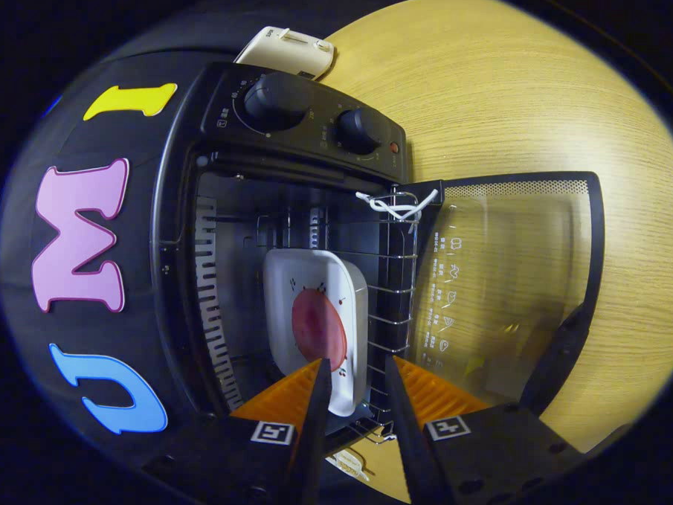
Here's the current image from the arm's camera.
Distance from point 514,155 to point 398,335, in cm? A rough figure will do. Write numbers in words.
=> Nineteen centimetres.
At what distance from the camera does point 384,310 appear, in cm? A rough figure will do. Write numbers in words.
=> Seventeen centimetres.
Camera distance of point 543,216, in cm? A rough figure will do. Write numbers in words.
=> Twelve centimetres.
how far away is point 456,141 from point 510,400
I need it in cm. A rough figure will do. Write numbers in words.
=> Twenty-seven centimetres.
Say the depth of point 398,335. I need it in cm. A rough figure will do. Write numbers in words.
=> Seventeen centimetres.
